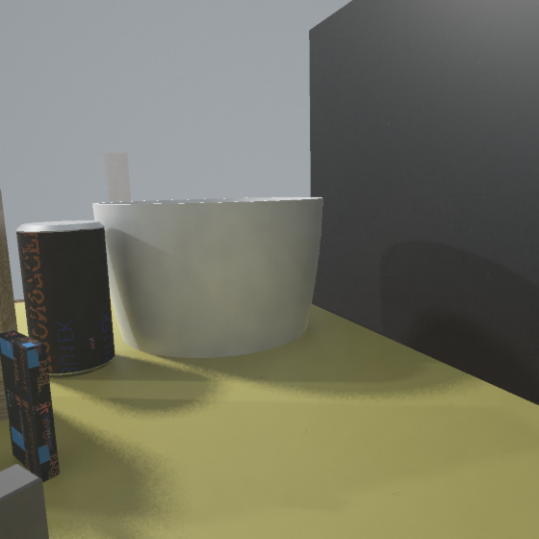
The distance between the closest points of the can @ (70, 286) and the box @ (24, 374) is 10.5 centimetres.
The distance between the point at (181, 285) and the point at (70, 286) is 8.5 centimetres.
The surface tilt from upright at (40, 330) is 0 degrees.
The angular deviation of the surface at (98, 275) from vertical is 0 degrees.
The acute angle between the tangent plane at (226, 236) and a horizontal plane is 85 degrees.
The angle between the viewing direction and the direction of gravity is 80 degrees.
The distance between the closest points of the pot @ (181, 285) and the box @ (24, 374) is 14.3 centimetres.
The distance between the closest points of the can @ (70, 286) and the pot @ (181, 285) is 0.6 centimetres.
